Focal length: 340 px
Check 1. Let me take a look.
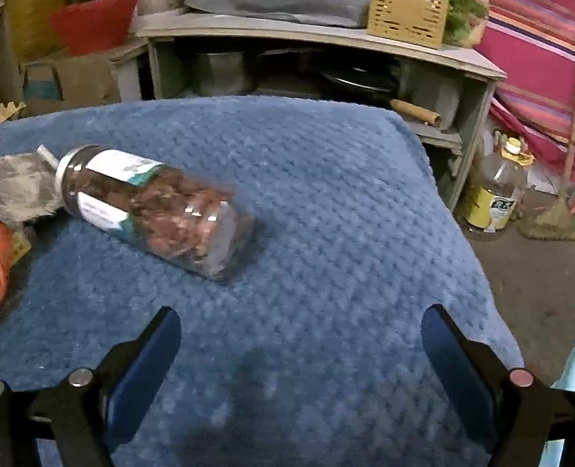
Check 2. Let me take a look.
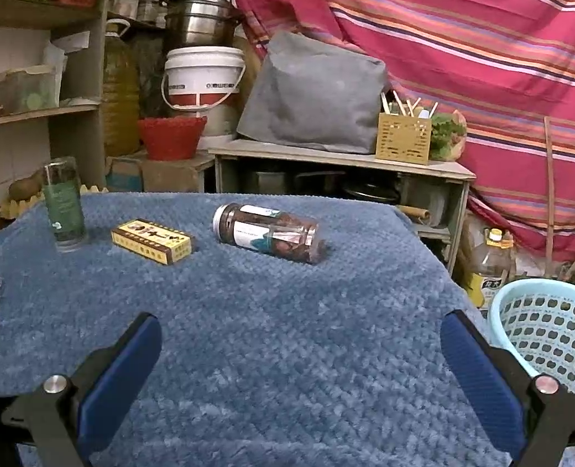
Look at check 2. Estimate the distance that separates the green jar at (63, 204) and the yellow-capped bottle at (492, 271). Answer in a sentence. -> The vector from the green jar at (63, 204) to the yellow-capped bottle at (492, 271) has a length of 49.9 inches.
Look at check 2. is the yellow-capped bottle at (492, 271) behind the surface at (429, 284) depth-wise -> yep
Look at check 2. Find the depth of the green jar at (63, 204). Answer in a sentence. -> The camera is separated from the green jar at (63, 204) by 15.8 inches.
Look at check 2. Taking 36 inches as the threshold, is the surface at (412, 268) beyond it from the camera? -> nope
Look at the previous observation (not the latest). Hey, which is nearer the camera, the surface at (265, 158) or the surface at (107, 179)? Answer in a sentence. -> Between the surface at (265, 158) and the surface at (107, 179), the one that comes first in depth is the surface at (107, 179).
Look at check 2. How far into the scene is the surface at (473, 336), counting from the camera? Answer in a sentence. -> Seen from the camera, the surface at (473, 336) lies at a depth of 3.4 inches.
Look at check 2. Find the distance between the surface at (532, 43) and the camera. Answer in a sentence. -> The image puts the surface at (532, 43) at a depth of 37.2 inches.
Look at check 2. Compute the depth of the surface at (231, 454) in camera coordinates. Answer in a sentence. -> The camera is separated from the surface at (231, 454) by 6.9 inches.
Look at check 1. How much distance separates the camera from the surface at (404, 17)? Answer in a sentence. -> The surface at (404, 17) appears at a camera distance of 20.9 inches.
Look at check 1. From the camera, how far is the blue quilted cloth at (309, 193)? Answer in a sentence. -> Relative to the camera, the blue quilted cloth at (309, 193) sits at a depth of 10.4 inches.
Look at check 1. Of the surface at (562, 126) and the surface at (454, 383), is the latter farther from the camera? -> nope
